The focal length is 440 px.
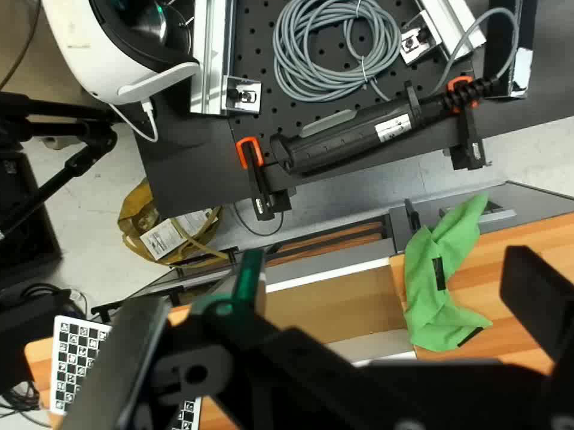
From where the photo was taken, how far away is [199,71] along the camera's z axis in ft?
1.878

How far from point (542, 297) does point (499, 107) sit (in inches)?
18.57

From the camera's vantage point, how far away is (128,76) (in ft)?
1.619

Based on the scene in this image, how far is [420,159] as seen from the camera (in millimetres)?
1213

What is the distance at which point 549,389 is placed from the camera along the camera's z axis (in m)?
0.073

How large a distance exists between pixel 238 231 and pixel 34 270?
0.665m

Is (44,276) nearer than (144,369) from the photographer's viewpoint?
No

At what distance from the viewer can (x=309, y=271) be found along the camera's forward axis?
2.592 ft

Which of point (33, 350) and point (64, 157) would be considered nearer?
point (33, 350)

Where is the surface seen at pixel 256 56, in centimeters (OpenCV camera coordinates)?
(-4.0, -20.9, 57.9)

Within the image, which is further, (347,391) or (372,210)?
(372,210)

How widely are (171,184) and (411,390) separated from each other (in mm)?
599

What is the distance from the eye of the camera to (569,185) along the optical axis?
1.125m

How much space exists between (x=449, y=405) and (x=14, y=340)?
1.467 m

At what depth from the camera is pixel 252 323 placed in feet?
0.355

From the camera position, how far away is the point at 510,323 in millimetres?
667

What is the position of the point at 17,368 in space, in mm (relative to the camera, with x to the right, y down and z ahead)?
(-756, 431, 1276)
